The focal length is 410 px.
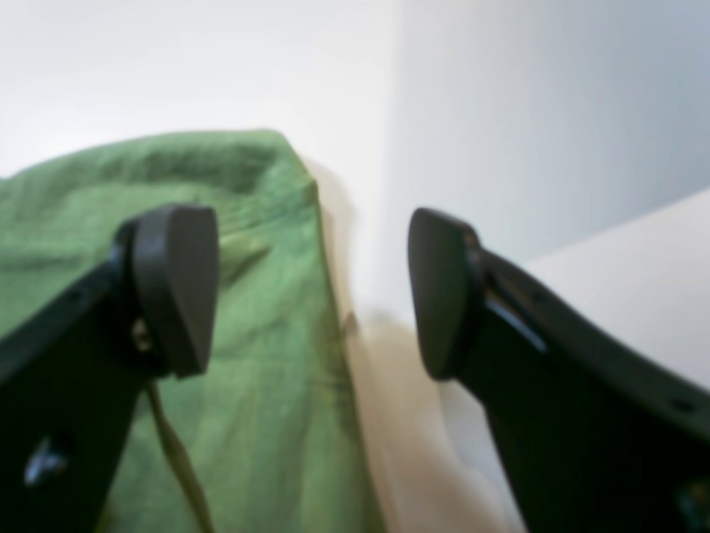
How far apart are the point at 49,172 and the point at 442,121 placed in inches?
6.72

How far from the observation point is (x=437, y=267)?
0.096m

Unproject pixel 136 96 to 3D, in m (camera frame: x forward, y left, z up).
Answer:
(0.179, 0.102, 0.079)

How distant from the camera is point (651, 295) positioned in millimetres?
162

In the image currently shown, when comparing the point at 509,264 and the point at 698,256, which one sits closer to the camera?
the point at 509,264

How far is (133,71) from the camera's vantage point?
0.182m

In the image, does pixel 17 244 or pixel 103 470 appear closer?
pixel 103 470

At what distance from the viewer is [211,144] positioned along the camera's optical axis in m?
0.162

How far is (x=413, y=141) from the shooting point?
0.575 ft

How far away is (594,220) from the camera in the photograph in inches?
6.63

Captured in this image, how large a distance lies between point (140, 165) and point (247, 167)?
0.152 feet

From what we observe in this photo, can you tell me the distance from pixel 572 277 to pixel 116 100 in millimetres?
211

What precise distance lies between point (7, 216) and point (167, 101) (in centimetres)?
8.6

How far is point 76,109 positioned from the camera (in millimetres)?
177

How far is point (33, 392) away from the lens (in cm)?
5.6

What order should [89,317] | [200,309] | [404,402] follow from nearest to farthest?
1. [89,317]
2. [200,309]
3. [404,402]

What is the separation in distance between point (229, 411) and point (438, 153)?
0.438 ft

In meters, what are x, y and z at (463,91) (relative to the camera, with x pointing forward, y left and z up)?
(0.180, -0.046, 0.075)

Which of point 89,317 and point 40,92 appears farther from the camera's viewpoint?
point 40,92

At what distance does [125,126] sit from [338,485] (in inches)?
6.96

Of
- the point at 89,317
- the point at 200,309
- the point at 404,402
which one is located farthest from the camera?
the point at 404,402

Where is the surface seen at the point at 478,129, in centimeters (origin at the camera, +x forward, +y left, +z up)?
(17.6, -5.1, 5.7)

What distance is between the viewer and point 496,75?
182mm
